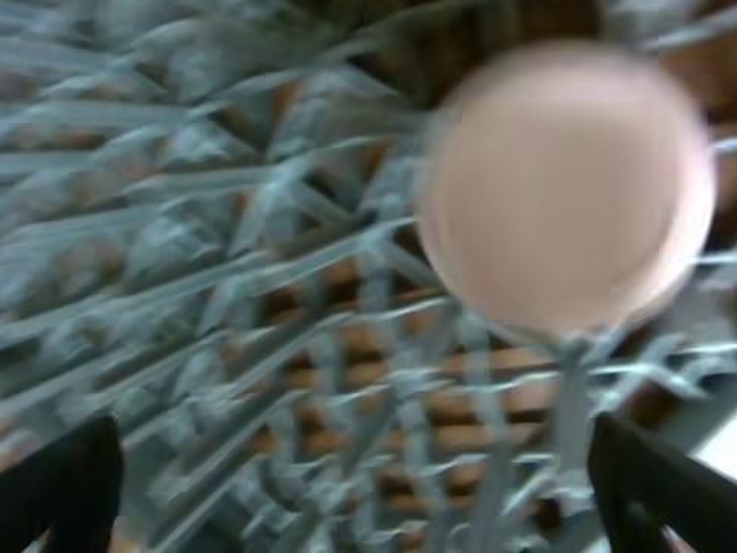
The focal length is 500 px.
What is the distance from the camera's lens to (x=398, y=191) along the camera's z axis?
0.20 metres

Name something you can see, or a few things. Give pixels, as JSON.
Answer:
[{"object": "small white cup", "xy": [564, 185]}]

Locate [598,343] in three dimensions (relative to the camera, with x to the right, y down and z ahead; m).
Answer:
(0.086, 0.025, 0.188)

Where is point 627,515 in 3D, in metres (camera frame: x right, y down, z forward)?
(0.044, 0.041, 0.085)

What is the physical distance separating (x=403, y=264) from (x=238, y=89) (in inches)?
4.19

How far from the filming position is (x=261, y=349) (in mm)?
257

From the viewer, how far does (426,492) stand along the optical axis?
24.0cm

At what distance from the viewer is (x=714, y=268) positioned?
169mm

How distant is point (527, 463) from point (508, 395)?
29 mm

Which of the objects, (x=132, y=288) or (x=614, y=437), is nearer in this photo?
(x=614, y=437)

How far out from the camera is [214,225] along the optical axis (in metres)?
0.25

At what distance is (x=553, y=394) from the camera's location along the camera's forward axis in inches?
7.88

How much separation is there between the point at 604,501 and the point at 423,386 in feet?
0.45

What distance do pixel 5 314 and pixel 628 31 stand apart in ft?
1.29

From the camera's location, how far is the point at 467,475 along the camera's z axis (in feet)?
0.75

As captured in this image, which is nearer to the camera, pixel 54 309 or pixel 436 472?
pixel 436 472

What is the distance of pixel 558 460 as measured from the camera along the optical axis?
0.660 ft
